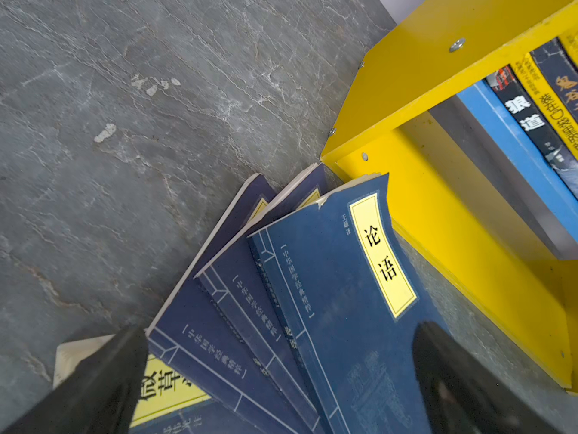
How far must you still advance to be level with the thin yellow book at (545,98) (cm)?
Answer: Close to 12.7 centimeters.
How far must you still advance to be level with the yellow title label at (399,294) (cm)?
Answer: Close to 11.0 centimeters.
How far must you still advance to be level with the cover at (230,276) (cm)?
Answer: Close to 7.6 centimeters.
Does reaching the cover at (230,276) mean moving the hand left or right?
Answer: I'd say left.
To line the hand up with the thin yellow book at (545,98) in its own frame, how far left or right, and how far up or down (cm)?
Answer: To line the gripper up with the thin yellow book at (545,98) in its own frame, it should move 18.0 centimeters right and 4.6 centimeters up.
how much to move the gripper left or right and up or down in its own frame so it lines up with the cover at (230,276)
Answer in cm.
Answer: To center the cover at (230,276) on the tool axis, the gripper moves 2.5 centimeters left and 4.6 centimeters down.
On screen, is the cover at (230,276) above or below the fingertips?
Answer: The cover at (230,276) appears above the fingertips in the frame.
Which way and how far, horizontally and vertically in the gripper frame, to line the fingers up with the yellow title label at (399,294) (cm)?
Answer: Move the gripper 10.5 centimeters right and 9.9 centimeters down.
